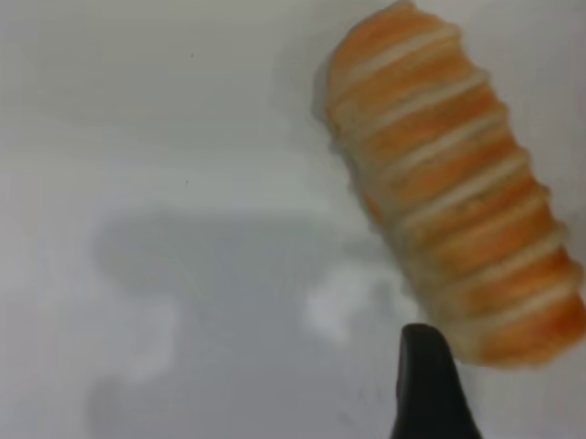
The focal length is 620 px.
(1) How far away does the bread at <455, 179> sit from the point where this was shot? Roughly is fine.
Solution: 224 mm.
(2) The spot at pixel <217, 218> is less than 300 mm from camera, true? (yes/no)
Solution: Yes.
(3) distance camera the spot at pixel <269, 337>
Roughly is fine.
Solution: 248 mm.
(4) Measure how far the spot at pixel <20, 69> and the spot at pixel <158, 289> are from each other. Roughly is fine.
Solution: 101 mm.
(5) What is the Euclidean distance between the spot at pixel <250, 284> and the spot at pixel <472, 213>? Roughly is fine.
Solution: 90 mm.
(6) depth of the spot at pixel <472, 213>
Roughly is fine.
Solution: 222 mm.
